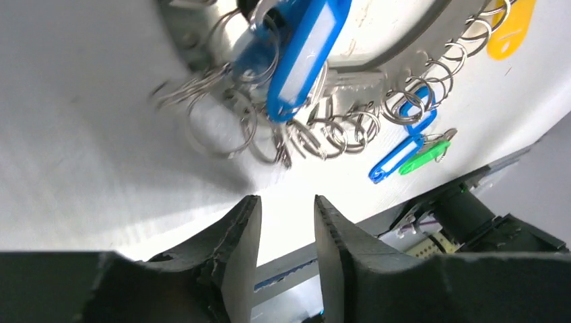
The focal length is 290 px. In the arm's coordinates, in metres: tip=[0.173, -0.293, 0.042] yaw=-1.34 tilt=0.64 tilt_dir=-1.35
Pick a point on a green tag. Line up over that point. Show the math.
Green tag: at (419, 163)
Spot straight below the gripper: (269, 179)
Gap right in the image ≈ 0.147 m
Gap up in the image ≈ -0.078 m (measured in the arm's xy plane; from this camera angle, the point appears above the landing spot)
Image right, in the arm's axes = (cos(yaw), sin(yaw)) = (cos(-1.34), sin(-1.34)) = (0.229, -0.973)
Image up, in the arm's axes = (-sin(yaw), cos(yaw)) = (0.973, 0.229)
Move = gap right × image right + gap up × image up = 0.147 × (0.229, -0.973) + (-0.078) × (0.973, 0.229) = (-0.042, -0.161) m
Target = tip + move = (0.173, -0.293) + (-0.042, -0.161) = (0.131, -0.454) m
Distance to move = √((-0.042)² + (-0.161)²) = 0.166 m
Lined up before moving (within 0.02 m)? 0.166 ≥ 0.02, so no
